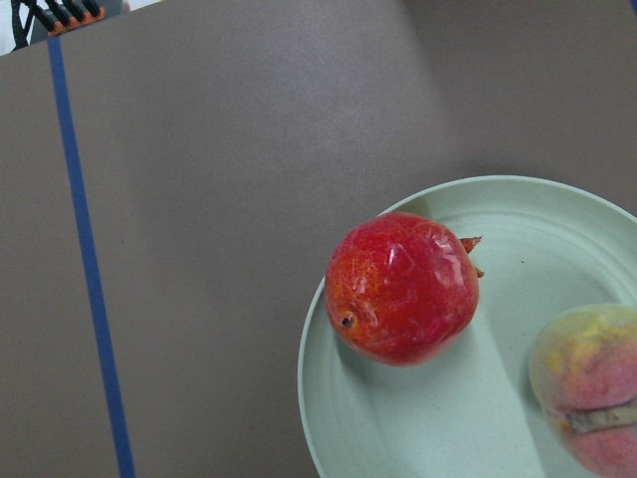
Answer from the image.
| the fruit at pixel (401, 276) grip opening | 7.5 centimetres |
